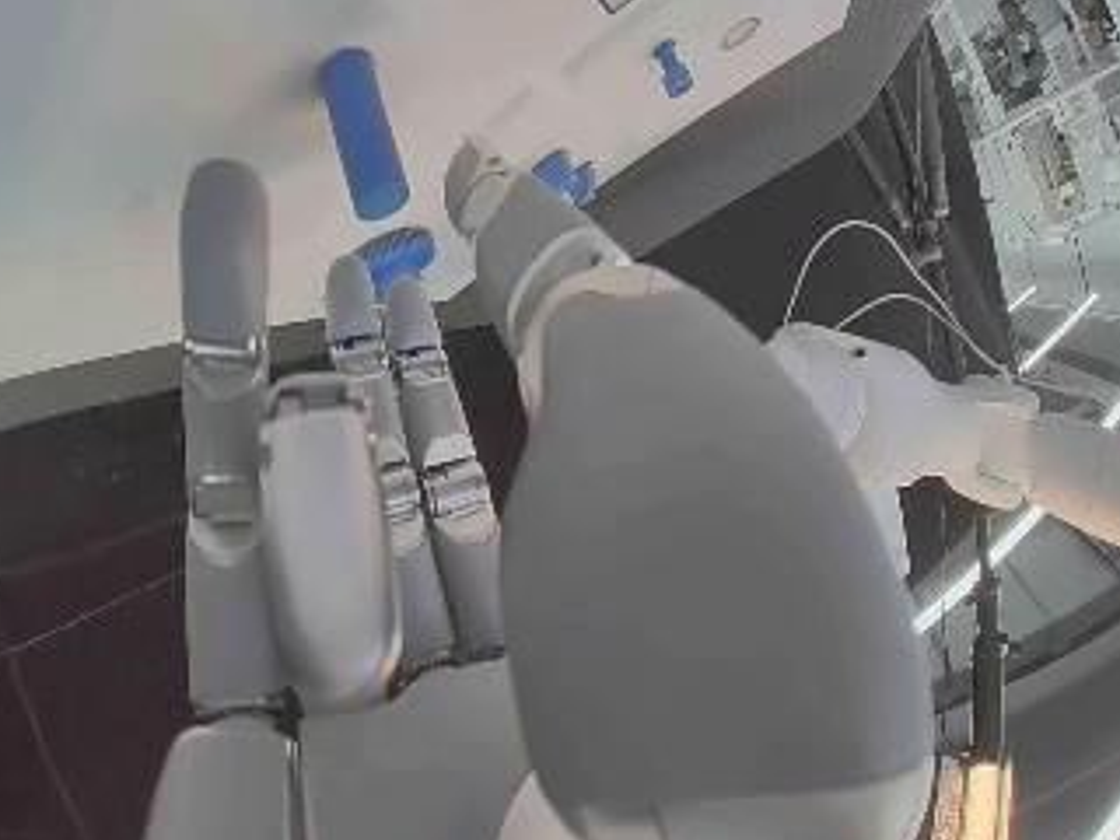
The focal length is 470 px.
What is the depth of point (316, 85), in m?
0.132
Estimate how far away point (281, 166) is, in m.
0.157
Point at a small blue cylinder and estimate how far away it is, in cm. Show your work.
Position in the image: (365, 134)
Edge pixels: (341, 50), (386, 216)
Apparent size = √((386 - 341)² + (216 - 50)²) = 172 px
Physical size ≈ 4.5 cm
Distance = focal length · physical size / apparent size = 470 · 4.5 / 172 = 12.3 cm
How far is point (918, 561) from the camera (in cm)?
100.9
